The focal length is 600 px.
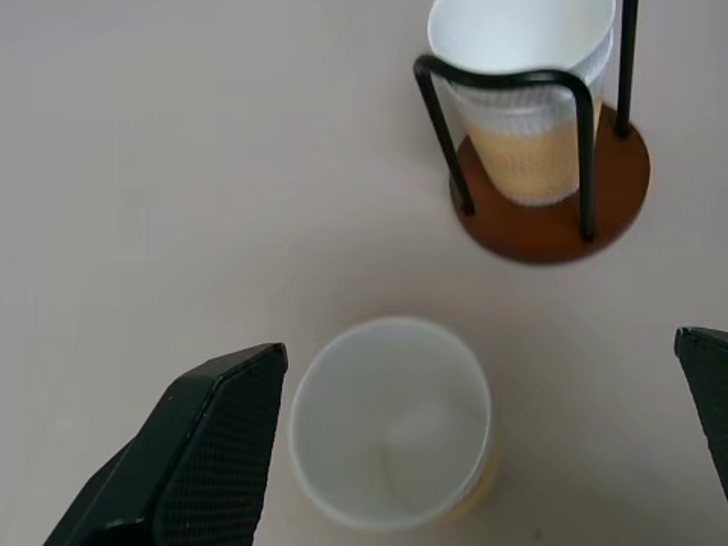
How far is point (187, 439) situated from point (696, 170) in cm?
29.3

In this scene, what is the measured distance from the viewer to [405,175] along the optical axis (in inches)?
13.29

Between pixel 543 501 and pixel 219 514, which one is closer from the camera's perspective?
pixel 219 514

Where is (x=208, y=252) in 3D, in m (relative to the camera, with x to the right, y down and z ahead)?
(-0.090, -0.012, 0.357)

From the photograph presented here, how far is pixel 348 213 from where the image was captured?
0.339m

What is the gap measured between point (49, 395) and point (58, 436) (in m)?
0.026

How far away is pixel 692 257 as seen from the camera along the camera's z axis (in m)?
0.271

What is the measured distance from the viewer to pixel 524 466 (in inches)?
10.22

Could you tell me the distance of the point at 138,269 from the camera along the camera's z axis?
0.368m

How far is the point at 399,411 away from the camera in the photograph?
266 millimetres

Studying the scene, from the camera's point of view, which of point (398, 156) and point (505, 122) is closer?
point (505, 122)

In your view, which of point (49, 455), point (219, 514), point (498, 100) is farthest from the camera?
point (49, 455)

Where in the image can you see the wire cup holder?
(548,205)

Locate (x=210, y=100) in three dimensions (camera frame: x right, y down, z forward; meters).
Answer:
(-0.102, -0.115, 0.408)

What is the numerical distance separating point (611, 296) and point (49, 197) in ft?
1.190

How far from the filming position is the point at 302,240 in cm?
34.2

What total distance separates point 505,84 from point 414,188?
128mm

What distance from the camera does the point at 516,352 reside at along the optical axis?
0.922 feet
